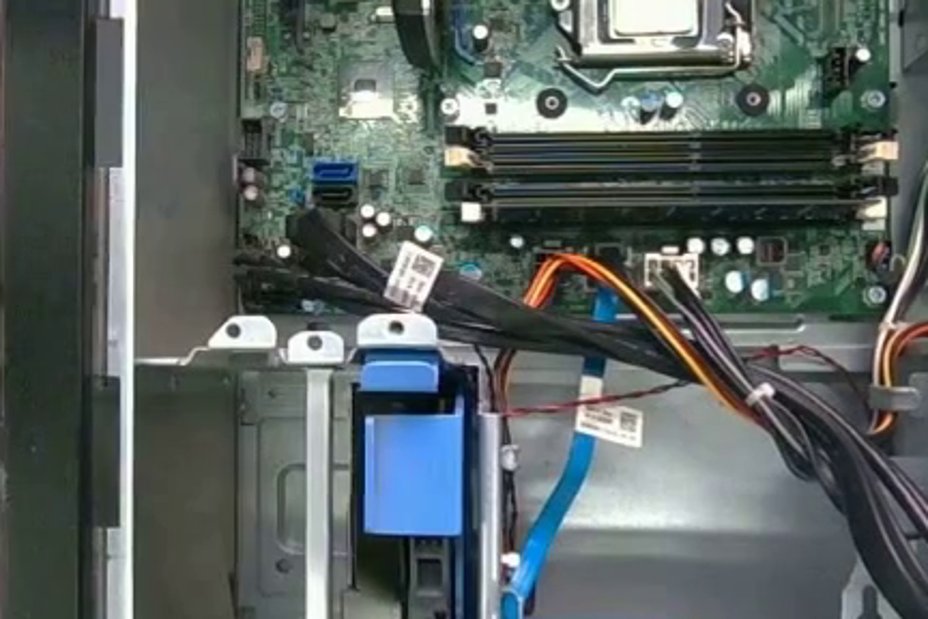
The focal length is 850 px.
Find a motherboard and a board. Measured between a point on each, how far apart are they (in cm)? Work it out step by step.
Motherboard: at (523, 50), depth: about 32.9 cm
Board: at (331, 93), depth: about 33.5 cm
Difference across the image: about 7.6 cm
Depth difference = 33.5 - 32.9 = 0.6 cm
Distance = sqrt(difference across the image^2 + depth difference^2) = sqrt(7.6^2 + 0.6^2) = 7.6 cm
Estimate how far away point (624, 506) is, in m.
0.34
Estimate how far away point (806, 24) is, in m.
0.32
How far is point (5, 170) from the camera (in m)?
0.18
